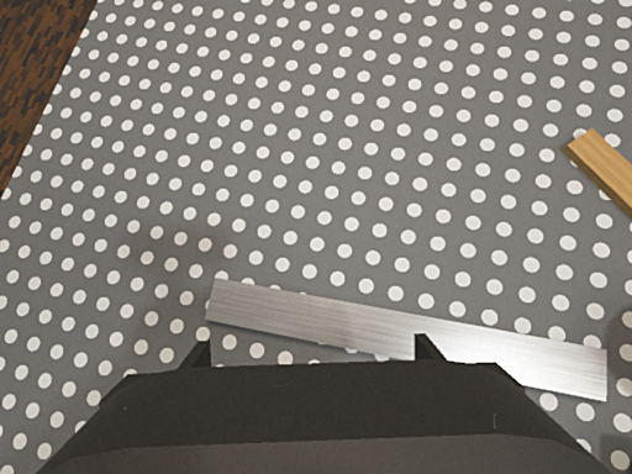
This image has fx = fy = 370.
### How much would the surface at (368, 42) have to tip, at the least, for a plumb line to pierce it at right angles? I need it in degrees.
0

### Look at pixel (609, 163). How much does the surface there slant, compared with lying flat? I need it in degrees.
0

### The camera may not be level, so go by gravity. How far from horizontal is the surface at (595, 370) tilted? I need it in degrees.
0

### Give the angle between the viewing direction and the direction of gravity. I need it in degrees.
16

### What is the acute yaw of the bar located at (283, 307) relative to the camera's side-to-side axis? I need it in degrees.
11

